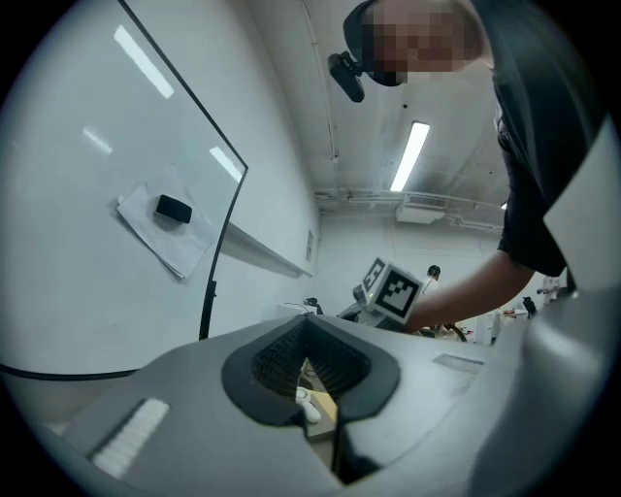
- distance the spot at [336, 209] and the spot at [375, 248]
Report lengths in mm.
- About 1411 millimeters.
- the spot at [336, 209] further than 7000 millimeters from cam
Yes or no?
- no
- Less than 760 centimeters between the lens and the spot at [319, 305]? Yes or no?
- yes
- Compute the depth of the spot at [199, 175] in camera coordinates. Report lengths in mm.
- 417 millimeters.
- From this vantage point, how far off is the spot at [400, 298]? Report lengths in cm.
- The camera is 17.2 centimeters from the spot at [400, 298].
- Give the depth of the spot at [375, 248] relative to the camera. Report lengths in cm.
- 326.2 centimeters.
